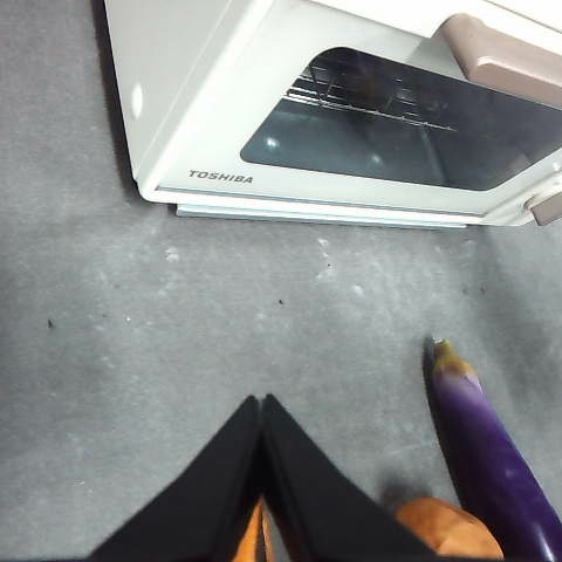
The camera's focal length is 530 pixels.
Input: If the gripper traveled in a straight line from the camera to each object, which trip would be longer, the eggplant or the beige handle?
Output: The eggplant.
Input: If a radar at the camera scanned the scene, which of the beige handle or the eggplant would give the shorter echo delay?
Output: The beige handle.
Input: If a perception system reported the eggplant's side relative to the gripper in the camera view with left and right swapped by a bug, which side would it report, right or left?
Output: Left.
